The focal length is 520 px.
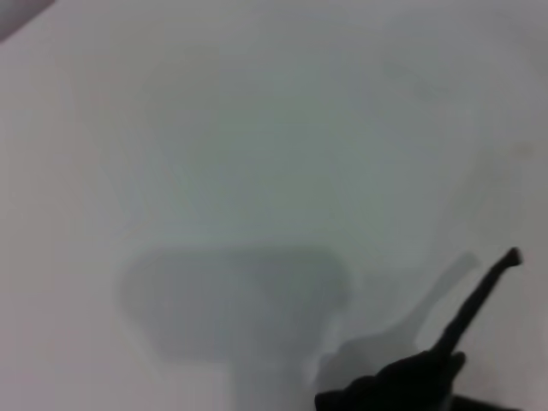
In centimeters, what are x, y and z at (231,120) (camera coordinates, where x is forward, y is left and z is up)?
(28.2, 2.0, 4.7)

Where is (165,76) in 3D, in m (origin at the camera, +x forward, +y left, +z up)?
(0.293, 0.057, 0.074)

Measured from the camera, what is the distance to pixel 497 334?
0.24m

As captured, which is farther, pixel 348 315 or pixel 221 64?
pixel 221 64

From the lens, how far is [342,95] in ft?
0.94

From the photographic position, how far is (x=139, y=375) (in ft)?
0.77

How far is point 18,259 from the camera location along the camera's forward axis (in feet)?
0.84

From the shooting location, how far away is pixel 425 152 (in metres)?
0.27

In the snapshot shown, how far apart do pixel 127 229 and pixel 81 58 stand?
0.357ft

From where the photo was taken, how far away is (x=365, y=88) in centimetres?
28.8

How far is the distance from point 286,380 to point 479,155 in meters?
0.15

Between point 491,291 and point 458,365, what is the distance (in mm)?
38

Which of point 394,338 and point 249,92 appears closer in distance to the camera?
point 394,338

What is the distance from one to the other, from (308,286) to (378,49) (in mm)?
143

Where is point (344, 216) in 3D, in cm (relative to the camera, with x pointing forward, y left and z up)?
(26.1, -3.8, -0.4)

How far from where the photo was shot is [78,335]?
0.794ft

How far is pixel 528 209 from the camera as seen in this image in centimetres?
26.0

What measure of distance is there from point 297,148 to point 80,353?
14.5cm

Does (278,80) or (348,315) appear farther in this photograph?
(278,80)

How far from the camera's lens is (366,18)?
306 mm

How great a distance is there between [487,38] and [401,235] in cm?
13.2
